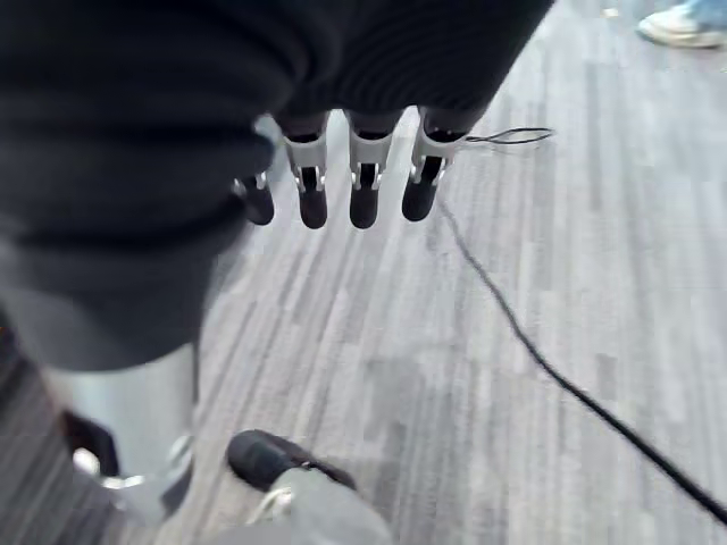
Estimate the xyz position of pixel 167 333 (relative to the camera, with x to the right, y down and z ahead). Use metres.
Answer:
(-0.042, 0.009, 0.081)

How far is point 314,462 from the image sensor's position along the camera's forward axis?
498 mm

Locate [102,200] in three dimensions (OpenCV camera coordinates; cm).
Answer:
(-4.0, -1.5, 5.6)

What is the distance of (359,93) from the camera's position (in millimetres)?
79

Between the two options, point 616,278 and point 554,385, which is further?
point 616,278

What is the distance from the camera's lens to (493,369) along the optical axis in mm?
591

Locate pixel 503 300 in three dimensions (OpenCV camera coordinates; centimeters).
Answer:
(26.9, 1.3, 64.8)

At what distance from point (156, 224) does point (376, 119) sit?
0.083m

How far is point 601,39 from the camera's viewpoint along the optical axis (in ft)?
3.389

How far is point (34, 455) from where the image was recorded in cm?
49.8

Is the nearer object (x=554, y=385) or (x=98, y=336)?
(x=98, y=336)

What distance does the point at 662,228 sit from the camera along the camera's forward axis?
2.430 ft

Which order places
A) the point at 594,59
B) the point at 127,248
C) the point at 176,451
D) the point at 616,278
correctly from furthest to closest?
the point at 594,59 > the point at 616,278 > the point at 176,451 > the point at 127,248

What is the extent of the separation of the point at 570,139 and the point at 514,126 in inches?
5.28

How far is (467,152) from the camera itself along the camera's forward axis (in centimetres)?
81.1

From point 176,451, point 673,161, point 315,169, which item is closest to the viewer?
point 176,451

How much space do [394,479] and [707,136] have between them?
1107 mm

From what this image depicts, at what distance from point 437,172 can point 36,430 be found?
662mm

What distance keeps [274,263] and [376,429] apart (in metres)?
0.342

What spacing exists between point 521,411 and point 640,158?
0.691 meters

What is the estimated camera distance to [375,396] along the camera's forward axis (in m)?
0.566

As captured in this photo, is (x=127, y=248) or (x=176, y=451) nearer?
(x=127, y=248)

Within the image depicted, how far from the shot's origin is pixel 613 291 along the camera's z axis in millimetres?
667
